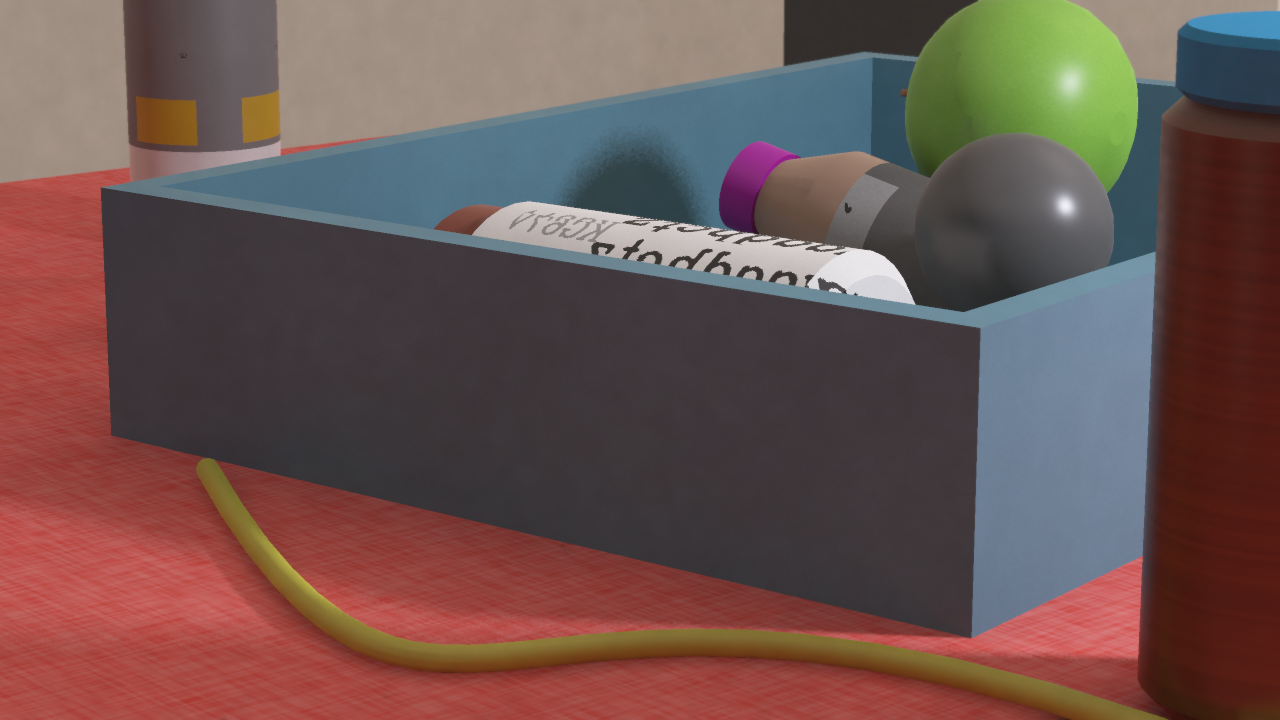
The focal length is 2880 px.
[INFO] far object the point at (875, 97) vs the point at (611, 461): point at (875, 97)
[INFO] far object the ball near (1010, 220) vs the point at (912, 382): ball near (1010, 220)
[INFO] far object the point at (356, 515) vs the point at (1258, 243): point at (356, 515)
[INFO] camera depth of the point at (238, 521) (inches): 29.5
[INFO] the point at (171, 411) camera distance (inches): 33.0
